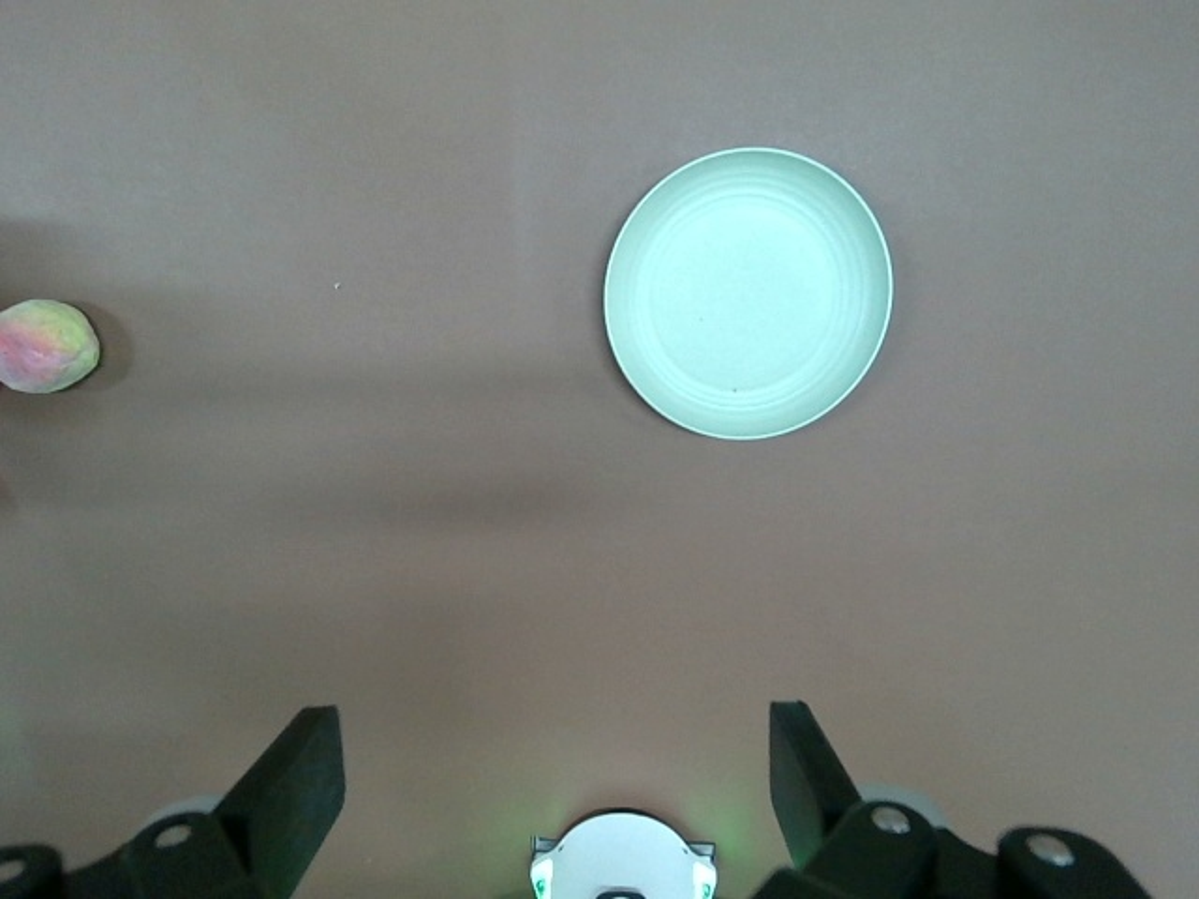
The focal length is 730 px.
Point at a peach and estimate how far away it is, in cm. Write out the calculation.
Pixel: (45, 347)
Edges: (50, 300), (50, 392)
Span in the image = 392 - 300 = 92 px
True span ≈ 7.6 cm
Distance from the camera = focal length × true span / span in the image = 730 × 7.6 / 92 = 60.3 cm
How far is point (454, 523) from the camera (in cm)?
65.0
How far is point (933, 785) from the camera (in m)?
0.695
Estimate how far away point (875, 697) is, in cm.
67.4
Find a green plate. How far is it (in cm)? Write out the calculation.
Pixel: (752, 294)
Edges: (748, 148), (748, 439)
Span in the image = 439 - 148 = 291 px
True span ≈ 22.6 cm
Distance from the camera = focal length × true span / span in the image = 730 × 22.6 / 291 = 56.7 cm
